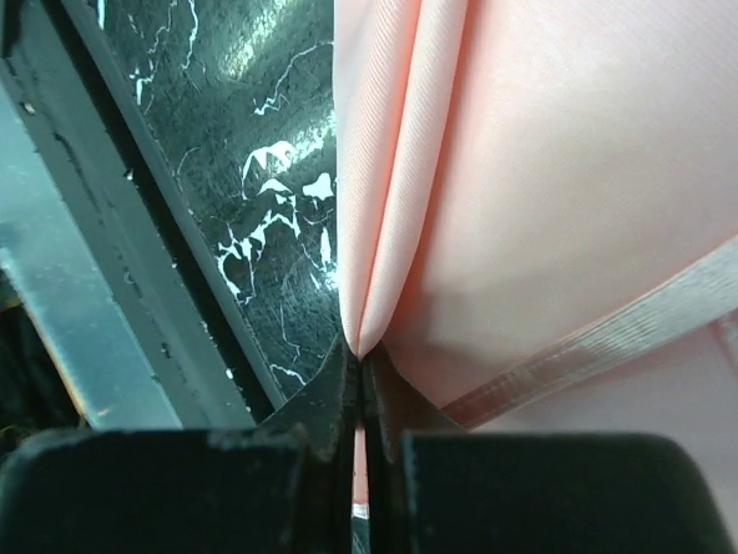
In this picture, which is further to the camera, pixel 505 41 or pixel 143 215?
pixel 143 215

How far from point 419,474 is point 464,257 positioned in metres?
0.076

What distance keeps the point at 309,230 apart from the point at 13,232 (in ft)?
1.658

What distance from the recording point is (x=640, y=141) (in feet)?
0.259

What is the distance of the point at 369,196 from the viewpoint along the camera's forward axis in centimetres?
9.9

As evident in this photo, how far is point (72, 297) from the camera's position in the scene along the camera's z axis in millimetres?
434

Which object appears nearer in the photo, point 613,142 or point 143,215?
point 613,142

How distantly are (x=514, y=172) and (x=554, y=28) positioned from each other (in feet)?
0.081

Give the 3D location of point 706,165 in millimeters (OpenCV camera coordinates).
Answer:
(52, -17, 75)

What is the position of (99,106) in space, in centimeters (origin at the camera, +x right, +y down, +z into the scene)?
(-13.4, -8.5, 24.0)

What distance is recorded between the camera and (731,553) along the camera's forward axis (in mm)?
30

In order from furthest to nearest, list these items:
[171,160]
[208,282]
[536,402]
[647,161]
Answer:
1. [208,282]
2. [171,160]
3. [536,402]
4. [647,161]

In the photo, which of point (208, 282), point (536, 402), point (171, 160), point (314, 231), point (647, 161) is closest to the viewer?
point (647, 161)

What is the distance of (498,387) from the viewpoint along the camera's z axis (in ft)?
0.359

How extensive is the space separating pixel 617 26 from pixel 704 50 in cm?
1.3

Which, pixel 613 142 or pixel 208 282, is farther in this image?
pixel 208 282

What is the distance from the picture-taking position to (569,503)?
31 millimetres

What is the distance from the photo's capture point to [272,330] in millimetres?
207

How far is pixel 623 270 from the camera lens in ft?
0.290

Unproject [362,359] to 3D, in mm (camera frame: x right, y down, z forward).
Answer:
(-2, 20, 117)

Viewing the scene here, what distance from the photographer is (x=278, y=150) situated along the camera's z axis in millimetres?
156

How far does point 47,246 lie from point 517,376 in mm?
445

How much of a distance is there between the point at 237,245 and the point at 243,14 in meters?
0.087
